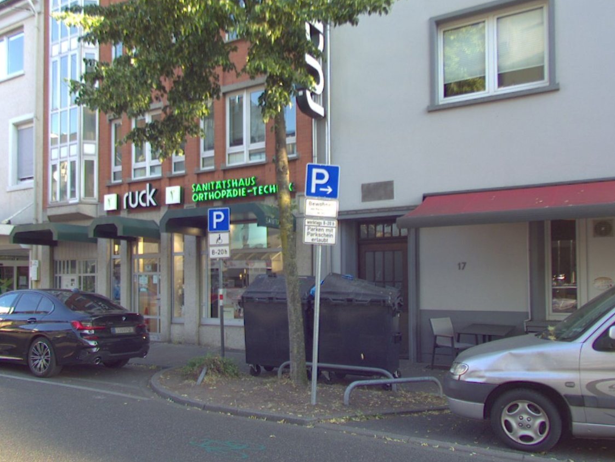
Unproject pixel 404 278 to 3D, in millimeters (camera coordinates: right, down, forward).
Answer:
(1830, 904, 10829)

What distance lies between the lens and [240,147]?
1249 cm

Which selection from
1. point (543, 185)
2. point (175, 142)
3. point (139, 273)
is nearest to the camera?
point (175, 142)

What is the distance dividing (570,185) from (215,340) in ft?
24.7

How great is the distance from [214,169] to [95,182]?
20.4 ft

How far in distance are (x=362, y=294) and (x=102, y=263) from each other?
27.9ft

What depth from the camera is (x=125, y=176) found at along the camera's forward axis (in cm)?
1382

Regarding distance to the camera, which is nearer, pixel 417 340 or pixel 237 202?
pixel 417 340

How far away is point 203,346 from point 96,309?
3.99 metres

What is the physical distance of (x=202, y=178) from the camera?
12783mm

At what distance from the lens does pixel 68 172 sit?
1431 cm

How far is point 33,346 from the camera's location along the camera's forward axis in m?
8.31

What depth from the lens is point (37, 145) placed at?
51.0 ft

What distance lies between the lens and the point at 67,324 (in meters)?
8.32

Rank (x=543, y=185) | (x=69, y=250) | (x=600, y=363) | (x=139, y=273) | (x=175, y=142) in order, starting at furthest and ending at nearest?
(x=69, y=250) → (x=139, y=273) → (x=543, y=185) → (x=175, y=142) → (x=600, y=363)

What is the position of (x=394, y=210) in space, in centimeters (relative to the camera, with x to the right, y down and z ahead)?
(156, -35, 1038)

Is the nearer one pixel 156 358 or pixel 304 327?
pixel 304 327

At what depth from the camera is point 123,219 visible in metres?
12.2

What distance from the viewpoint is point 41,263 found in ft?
49.4

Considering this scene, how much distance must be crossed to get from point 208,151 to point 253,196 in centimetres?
171

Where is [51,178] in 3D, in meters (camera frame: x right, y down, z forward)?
(-7.16, -1.44, 14.67)

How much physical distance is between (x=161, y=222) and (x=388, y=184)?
5.68m

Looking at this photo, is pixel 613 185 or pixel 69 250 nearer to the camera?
pixel 613 185
